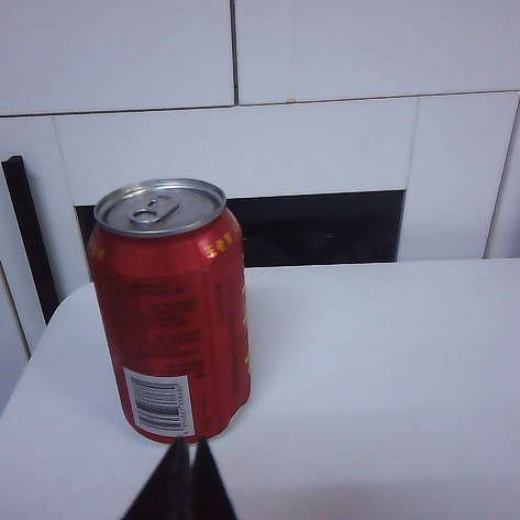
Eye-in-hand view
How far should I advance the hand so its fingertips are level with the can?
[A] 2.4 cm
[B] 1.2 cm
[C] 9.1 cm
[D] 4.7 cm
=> C
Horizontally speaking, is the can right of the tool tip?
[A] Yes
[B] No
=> B
